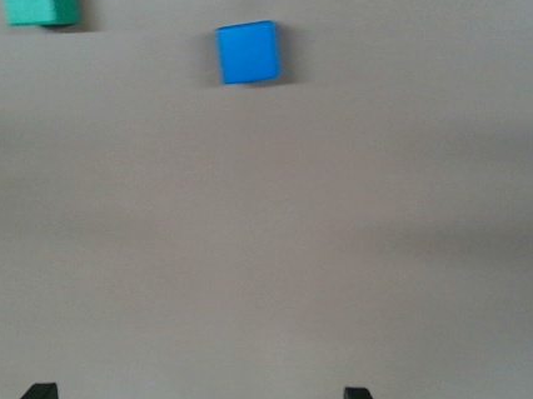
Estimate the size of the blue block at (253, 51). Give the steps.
True size ≈ 5.2 cm
Edges: (219, 56), (277, 48)
Size in pixels = √((277 - 219)² + (56 - 48)²) = 59 px
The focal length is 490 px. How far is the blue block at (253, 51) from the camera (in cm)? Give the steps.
Depth = focal length × true size / size in pixels = 490 × 5.2 / 59 = 43.2 cm
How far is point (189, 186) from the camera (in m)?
0.54
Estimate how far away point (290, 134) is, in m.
0.50
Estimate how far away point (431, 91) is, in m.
0.46
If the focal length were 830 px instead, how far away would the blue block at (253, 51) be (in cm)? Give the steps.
Depth = focal length × true size / size in pixels = 830 × 5.2 / 59 = 73.2 cm
